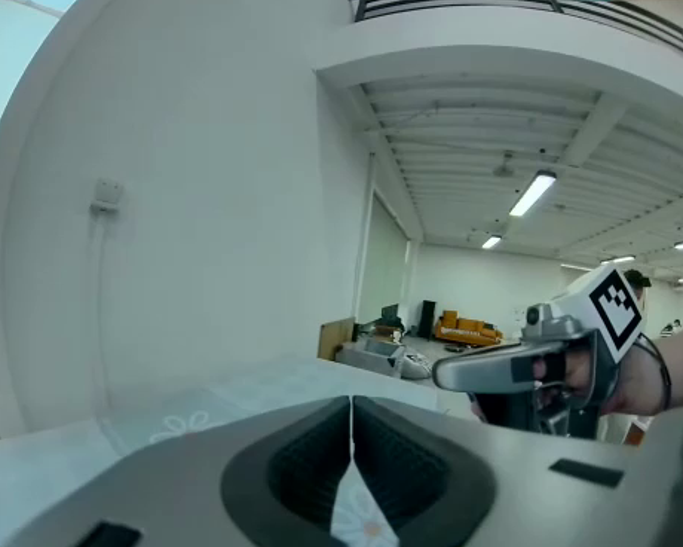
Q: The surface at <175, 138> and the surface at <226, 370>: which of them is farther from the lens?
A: surface at <226, 370>
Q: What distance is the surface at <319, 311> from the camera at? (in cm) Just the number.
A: 158.5
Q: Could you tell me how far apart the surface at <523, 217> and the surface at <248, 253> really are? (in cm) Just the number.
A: 411.0
